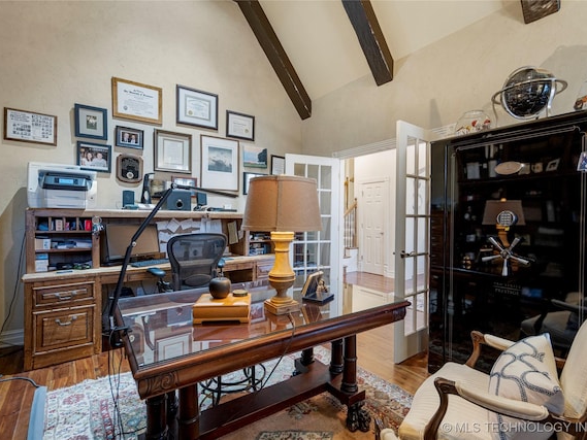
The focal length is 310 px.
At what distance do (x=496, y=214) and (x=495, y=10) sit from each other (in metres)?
1.73

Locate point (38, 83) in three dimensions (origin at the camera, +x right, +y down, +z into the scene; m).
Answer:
(-2.35, -1.26, 2.88)

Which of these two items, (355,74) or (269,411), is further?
(355,74)

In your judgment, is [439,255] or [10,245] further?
[10,245]

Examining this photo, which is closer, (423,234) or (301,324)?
(301,324)

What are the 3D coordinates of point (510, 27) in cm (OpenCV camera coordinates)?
(168, -149, 232)

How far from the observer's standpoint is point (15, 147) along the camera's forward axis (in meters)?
2.80

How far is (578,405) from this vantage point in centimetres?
96

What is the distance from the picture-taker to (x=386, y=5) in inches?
114

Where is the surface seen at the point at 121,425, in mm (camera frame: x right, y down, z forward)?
(-977, 1167, 1759)

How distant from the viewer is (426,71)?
2.88 m

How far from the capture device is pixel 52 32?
2929 mm

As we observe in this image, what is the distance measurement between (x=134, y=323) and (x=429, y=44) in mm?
3248

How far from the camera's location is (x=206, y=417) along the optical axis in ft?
4.75

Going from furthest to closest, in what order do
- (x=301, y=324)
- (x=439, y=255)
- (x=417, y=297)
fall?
(x=417, y=297)
(x=439, y=255)
(x=301, y=324)

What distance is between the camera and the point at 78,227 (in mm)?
2790

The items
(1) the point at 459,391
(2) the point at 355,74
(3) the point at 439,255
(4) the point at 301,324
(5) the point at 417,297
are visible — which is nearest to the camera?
(1) the point at 459,391

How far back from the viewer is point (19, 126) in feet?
9.17

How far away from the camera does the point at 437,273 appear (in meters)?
2.24

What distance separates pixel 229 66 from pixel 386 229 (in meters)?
4.05

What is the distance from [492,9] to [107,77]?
3589 mm

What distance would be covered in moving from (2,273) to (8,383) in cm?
106

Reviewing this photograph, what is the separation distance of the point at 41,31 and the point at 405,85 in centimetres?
350
